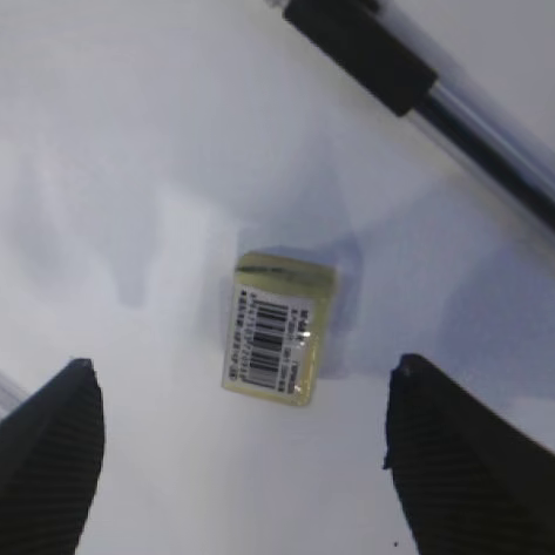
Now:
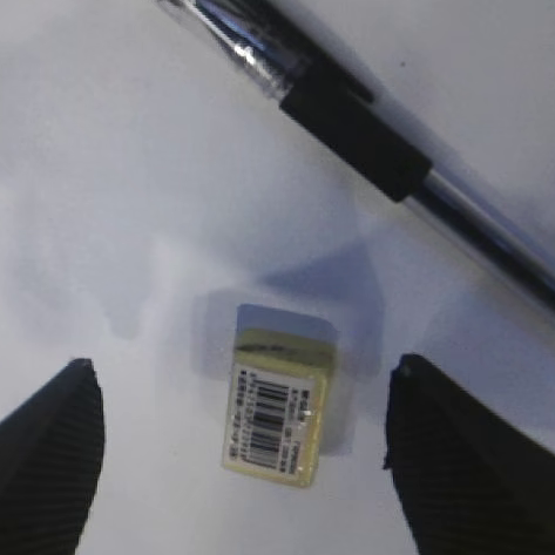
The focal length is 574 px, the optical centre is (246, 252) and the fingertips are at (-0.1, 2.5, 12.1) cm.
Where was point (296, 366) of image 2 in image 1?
[295, 286]
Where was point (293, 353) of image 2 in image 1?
[293, 275]
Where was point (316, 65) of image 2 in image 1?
out of view
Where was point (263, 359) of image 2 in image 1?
[263, 280]
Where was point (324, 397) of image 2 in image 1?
[322, 317]
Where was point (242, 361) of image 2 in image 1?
[242, 282]
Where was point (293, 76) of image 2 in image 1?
out of view
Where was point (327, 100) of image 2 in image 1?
[332, 7]
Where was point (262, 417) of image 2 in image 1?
[261, 337]
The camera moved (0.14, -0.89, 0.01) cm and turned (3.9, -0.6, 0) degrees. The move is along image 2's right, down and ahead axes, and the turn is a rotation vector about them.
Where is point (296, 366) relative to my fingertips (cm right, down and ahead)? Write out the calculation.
Match in image 1: (295, 286)
Lens distortion: small
With the camera's turn undone = (295, 286) rotated by (-3.9, 0.6, 0) degrees = (301, 325)
Shift in y = 325 - 366 = -41 px
Pixels from centre = 325 - 252 = 73 px
Depth = (focal length * move down - pixels from centre * move ahead) / shift = (574 * (-0.89) - 73 * 0.01) / (-41) = (-510.86 - 0.73) / (-41) = -511.59 / (-41) = 12.5 cm
Right of the camera = (x - centre x) * depth / focal length = (296 - 246) * 12.5 / 574 = 1.1 cm
Down from the camera = (y - centre y) * depth / focal length = (366 - 252) * 12.5 / 574 = 2.5 cm
Offset = (right, down, depth) - fingertips = (1.1, 2.5, 12.5) - (-0.1, 2.5, 12.1) = (1.2, 0.0, 0.4) cm
If I closed now, would that point be between the fingertips? yes
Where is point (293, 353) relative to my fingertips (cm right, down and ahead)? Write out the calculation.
Match in image 1: (293, 275)
Lens distortion: small
With the camera's turn undone = (293, 275) rotated by (-3.9, 0.6, 0) degrees = (299, 314)
Shift in y = 314 - 353 = -39 px
Pixels from centre = 314 - 252 = 62 px
Depth = (focal length * move down - pixels from centre * move ahead) / shift = (574 * (-0.89) - 62 * 0.01) / (-39) = (-510.86 - 0.62) / (-39) = -511.48 / (-39) = 13.1 cm
Right of the camera = (x - centre x) * depth / focal length = (293 - 246) * 13.1 / 574 = 1.1 cm
Down from the camera = (y - centre y) * depth / focal length = (353 - 252) * 13.1 / 574 = 2.3 cm
Offset = (right, down, depth) - fingertips = (1.1, 2.3, 13.1) - (-0.1, 2.5, 12.1) = (1.2, -0.2, 1.0) cm
If I closed now, would that point be between the fingertips? maybe
